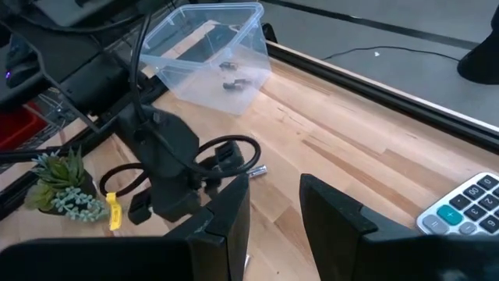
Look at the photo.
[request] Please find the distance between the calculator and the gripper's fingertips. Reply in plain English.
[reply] The separation between the fingertips and the calculator measures 30.9 cm.
